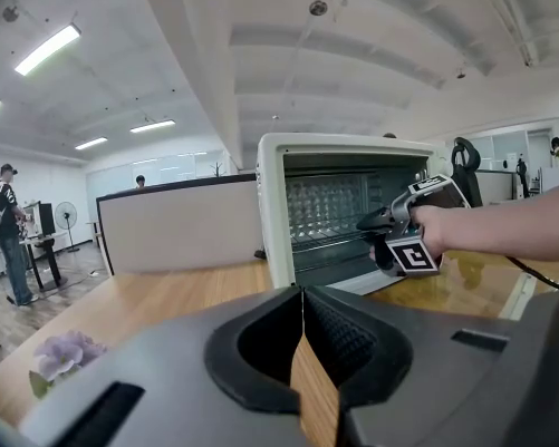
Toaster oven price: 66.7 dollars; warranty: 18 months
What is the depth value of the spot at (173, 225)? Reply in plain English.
Roughly 464mm.

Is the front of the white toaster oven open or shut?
The front of the toaster oven is open.

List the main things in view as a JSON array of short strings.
["toaster oven", "table", "purple flower", "hand-held gripper", "arm", "standing fan", "person", "partition panel", "ceiling lights"]

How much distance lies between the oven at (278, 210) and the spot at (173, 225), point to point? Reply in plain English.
Close to 395mm.

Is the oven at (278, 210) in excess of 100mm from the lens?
Yes.

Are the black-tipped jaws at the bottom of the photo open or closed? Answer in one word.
Open

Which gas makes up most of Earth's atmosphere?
Nitrogen makes up most of Earth's atmosphere.

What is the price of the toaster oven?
The toaster oven's price is 66.7 dollars.

